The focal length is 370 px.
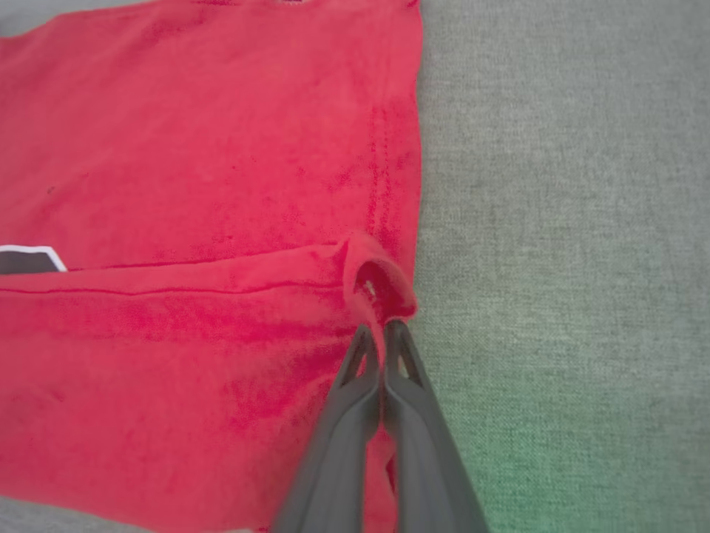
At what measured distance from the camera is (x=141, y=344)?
129 millimetres

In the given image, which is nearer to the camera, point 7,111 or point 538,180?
point 538,180

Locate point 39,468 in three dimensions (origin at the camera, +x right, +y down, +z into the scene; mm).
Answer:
(-110, 70, 123)

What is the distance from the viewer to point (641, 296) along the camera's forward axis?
0.111 metres

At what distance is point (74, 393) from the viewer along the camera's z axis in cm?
12.6

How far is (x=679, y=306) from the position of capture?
10.8 centimetres

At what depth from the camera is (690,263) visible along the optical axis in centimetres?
11.2

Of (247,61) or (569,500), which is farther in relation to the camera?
(247,61)

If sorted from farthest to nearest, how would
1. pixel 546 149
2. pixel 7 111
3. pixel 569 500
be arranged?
pixel 7 111 > pixel 546 149 > pixel 569 500

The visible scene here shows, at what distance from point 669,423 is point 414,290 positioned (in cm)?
8.7

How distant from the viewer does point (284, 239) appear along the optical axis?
0.439 feet

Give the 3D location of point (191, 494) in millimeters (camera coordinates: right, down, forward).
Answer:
(-51, 71, 110)

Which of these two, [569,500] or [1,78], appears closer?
[569,500]

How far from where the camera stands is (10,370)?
0.438ft

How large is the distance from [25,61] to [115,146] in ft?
0.302

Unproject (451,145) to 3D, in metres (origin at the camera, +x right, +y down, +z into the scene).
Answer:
(0.037, -0.047, 0.142)

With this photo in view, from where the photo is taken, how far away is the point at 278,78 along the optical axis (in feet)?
0.536

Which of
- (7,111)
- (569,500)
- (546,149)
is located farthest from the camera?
(7,111)

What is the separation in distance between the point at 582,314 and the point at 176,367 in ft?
0.443

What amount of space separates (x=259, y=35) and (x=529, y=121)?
12.7 centimetres

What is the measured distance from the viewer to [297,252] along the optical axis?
125 millimetres

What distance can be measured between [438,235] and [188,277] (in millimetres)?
89

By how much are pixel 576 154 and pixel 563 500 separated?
0.386 feet
